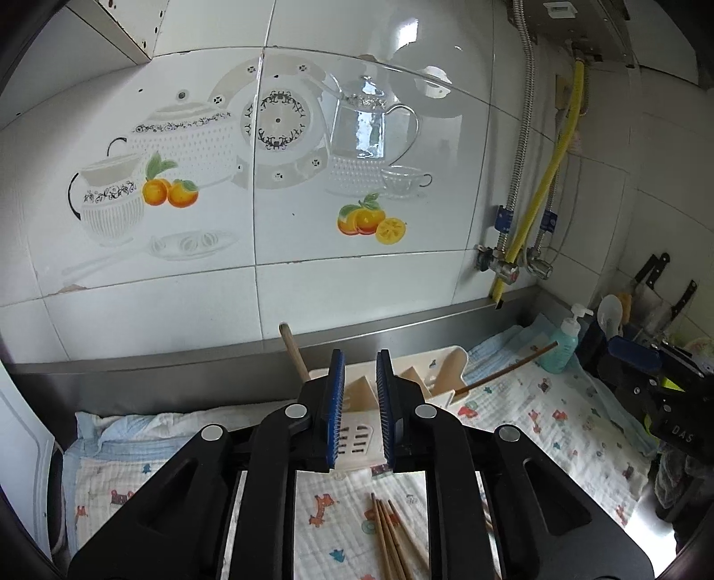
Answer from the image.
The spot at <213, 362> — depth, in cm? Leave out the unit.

30.5

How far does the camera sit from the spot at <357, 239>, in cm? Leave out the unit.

34.5

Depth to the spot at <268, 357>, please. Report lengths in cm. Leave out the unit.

33.8

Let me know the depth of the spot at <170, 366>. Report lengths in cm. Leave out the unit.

28.1

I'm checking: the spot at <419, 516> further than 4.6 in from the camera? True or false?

True.

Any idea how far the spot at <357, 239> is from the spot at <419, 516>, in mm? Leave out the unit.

364

